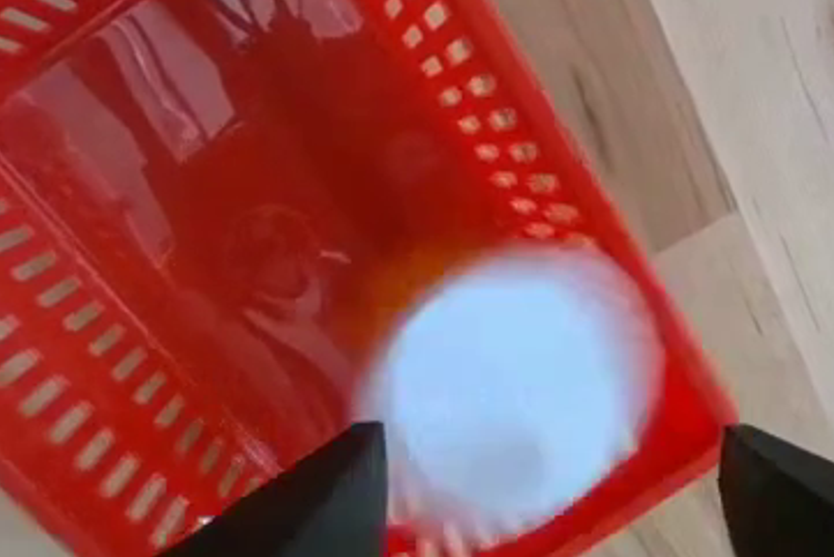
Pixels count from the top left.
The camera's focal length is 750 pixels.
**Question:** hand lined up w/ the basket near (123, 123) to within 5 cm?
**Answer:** no

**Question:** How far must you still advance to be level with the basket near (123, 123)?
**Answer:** roughly 7.2 cm

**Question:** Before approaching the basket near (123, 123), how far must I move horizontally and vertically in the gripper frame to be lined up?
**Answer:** 9.1 cm left, then 3.9 cm up

